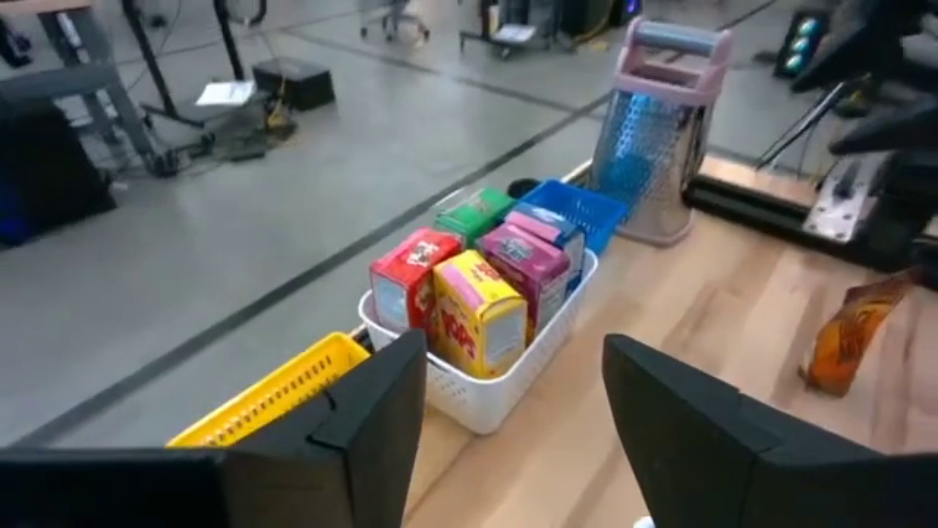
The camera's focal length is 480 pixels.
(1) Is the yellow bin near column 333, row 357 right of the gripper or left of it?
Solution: left
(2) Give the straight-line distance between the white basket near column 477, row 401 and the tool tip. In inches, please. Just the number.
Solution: 10.2
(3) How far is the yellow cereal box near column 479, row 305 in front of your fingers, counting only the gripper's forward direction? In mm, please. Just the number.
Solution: 202
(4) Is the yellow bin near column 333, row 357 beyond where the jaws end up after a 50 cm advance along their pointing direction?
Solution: No
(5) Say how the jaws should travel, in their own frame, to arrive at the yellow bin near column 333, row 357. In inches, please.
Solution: 5.3 left; 6.3 down; 10.6 forward
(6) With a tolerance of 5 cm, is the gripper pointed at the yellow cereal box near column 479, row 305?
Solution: No
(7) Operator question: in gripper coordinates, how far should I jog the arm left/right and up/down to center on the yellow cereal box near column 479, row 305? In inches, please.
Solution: 0.2 left; 3.1 down
